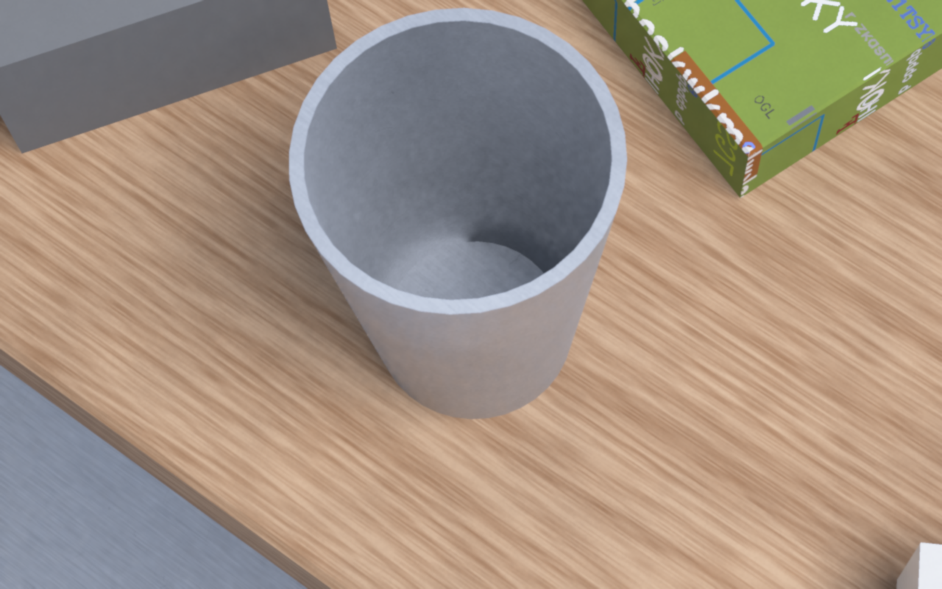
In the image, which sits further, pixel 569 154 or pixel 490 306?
pixel 569 154

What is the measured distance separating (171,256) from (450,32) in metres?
0.119

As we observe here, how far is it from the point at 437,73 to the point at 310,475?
0.108 m

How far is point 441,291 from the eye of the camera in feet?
1.651

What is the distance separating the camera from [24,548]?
1.287 metres

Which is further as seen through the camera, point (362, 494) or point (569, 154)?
point (362, 494)

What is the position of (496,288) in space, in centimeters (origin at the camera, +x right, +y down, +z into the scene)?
(0.6, -0.2, 50.3)

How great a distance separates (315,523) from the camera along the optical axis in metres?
0.487

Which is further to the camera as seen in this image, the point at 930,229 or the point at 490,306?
the point at 930,229

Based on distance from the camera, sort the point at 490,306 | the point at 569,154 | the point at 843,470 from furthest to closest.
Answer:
1. the point at 843,470
2. the point at 569,154
3. the point at 490,306

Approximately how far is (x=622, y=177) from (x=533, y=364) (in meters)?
0.063

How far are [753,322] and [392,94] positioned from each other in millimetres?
115

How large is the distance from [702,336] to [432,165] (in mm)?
81

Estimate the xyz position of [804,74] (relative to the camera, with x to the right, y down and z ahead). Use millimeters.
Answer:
(80, -53, 498)

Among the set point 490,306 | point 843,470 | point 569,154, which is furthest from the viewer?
point 843,470

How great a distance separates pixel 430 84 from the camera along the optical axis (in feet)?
1.461

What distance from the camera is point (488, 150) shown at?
18.50 inches

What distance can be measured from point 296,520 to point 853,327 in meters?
0.142

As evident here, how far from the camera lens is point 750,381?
0.496 metres

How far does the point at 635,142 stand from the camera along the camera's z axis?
521 millimetres

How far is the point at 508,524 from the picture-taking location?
485mm

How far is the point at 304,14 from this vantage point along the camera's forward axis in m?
0.513

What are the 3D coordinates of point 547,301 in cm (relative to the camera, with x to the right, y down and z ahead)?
(1.5, 0.1, 41.3)
